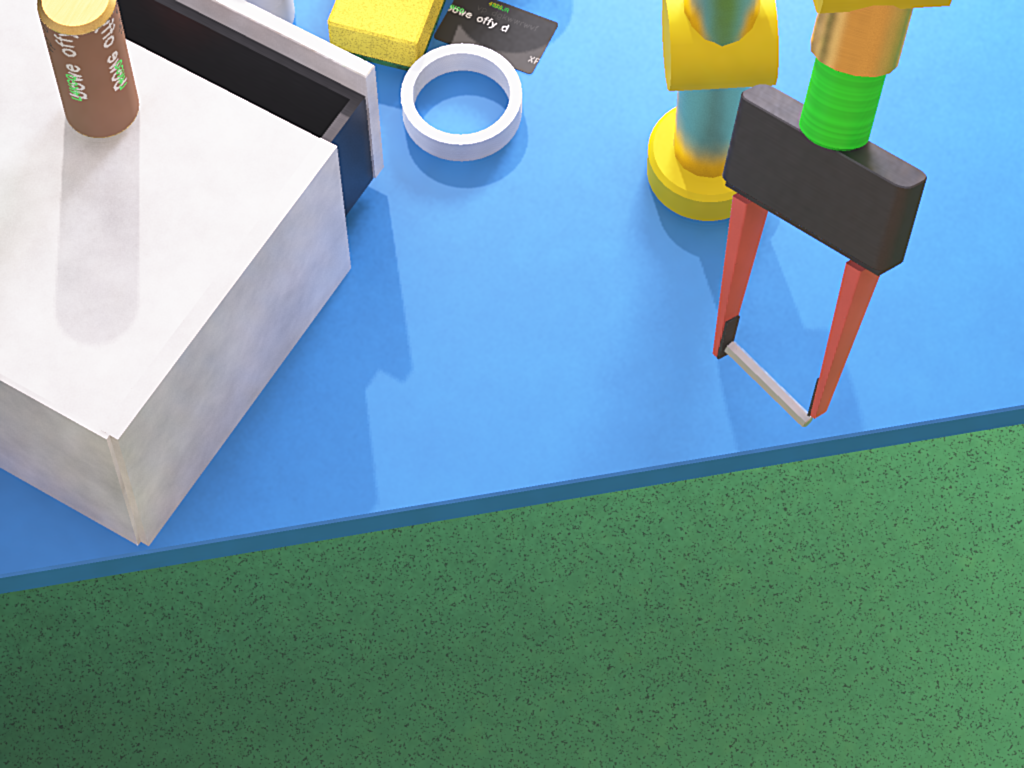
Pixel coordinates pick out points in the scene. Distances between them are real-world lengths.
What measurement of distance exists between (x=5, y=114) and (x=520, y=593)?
1178mm

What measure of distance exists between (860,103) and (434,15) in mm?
611

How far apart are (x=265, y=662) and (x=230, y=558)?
0.129 metres

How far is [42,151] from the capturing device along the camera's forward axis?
199.5cm

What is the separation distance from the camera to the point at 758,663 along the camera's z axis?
9.867ft

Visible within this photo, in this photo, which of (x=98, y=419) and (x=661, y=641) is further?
(x=661, y=641)

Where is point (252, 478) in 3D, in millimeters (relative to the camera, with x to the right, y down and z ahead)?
(-189, 69, 2060)

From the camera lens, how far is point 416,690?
9.831ft

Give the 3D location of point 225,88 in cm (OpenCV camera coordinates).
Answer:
(-21.8, -22.5, 216.0)

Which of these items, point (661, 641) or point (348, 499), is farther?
point (661, 641)

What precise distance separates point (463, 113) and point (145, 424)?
430 millimetres

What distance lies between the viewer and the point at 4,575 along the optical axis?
2.027m

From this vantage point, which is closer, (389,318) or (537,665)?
(389,318)

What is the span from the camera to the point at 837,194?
67.98 inches

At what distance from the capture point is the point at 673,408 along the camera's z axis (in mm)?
2084

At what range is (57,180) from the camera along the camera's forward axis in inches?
78.10

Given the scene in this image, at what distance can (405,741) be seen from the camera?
9.742ft
